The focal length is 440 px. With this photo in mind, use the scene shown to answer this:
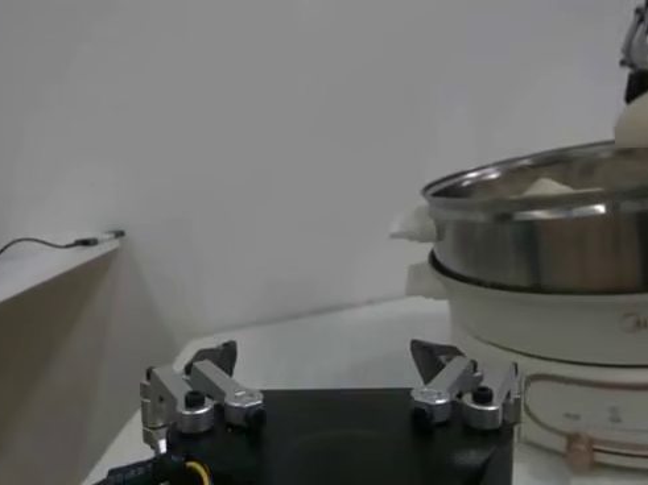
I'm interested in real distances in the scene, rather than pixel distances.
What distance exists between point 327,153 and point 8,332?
28.23 inches

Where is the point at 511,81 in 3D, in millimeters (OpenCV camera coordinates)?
(292, -252, 699)

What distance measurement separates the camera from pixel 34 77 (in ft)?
2.340

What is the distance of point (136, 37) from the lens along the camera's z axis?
2.289ft

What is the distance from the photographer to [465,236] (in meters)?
0.364

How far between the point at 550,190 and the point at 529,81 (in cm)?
32.0

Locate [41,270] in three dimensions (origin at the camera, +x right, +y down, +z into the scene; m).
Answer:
(-0.382, 0.038, 0.563)

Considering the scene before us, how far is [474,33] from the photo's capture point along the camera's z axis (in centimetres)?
68.7

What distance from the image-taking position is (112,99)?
2.358 feet

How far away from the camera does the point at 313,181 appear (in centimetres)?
74.2

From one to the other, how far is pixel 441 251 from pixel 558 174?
0.209 m

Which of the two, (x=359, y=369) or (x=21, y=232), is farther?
(x=21, y=232)

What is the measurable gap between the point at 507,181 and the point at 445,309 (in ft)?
0.838

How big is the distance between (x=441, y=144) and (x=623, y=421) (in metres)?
0.503

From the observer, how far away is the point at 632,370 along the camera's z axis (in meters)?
0.301

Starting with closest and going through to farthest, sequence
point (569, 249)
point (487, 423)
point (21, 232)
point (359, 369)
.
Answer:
1. point (487, 423)
2. point (569, 249)
3. point (359, 369)
4. point (21, 232)

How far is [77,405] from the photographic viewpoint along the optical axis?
0.851 metres

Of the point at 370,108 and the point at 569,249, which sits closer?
the point at 569,249

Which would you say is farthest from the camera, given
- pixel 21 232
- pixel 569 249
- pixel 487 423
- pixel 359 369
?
pixel 21 232

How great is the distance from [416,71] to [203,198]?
0.408 metres

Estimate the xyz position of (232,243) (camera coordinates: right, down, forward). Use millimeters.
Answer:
(-163, 1, 769)

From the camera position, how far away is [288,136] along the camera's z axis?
2.383 feet

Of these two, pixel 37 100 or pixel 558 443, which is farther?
pixel 37 100
